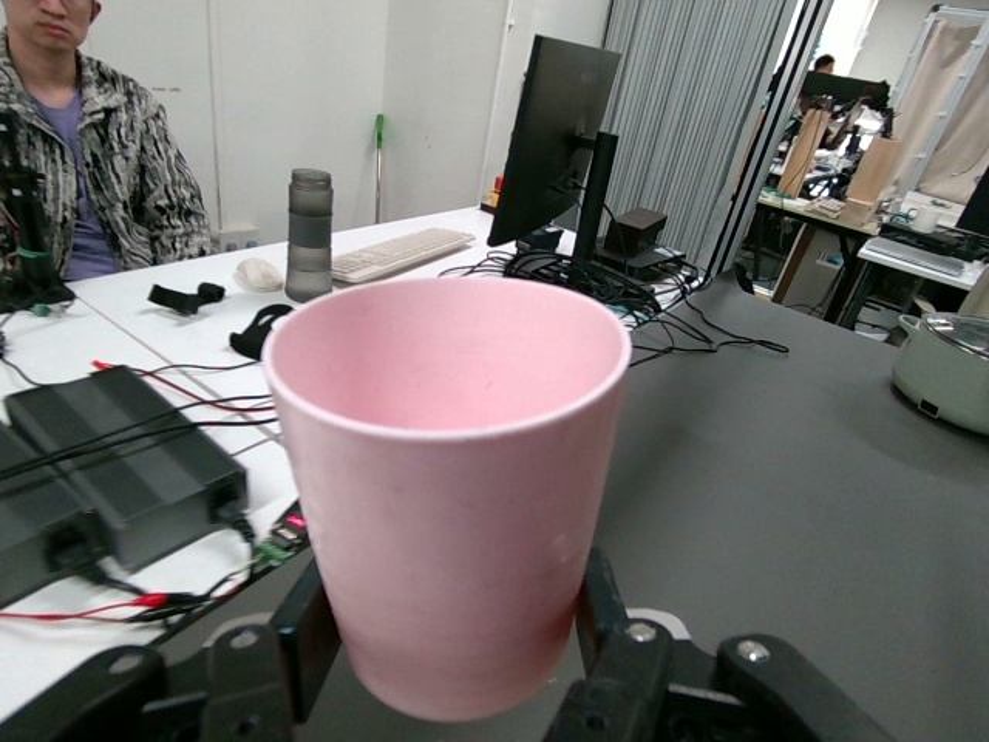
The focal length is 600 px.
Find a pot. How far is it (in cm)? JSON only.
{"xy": [943, 364], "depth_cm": 99.9}
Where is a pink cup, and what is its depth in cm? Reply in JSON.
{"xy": [448, 405], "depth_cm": 15.9}
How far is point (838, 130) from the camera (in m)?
2.644
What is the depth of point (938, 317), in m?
1.063
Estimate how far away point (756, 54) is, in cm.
220.5
